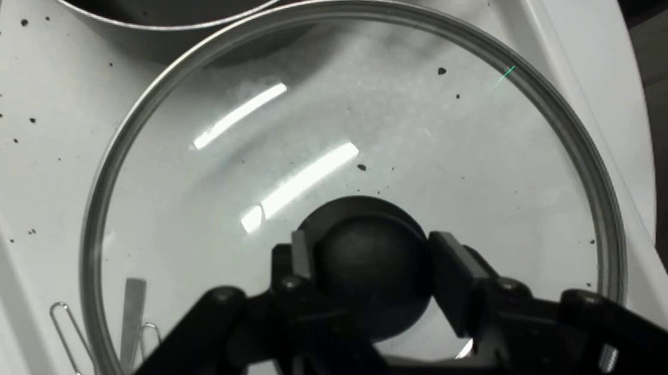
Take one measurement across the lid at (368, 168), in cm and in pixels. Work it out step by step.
Actual size ≈ 24.5 cm
Endpoints: (85, 220), (584, 129)
Size in pixels = √((584 − 85)² + (220 − 129)²) = 507 px
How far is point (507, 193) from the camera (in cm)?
32.5
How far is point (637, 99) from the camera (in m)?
0.321
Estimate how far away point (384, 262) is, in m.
0.163
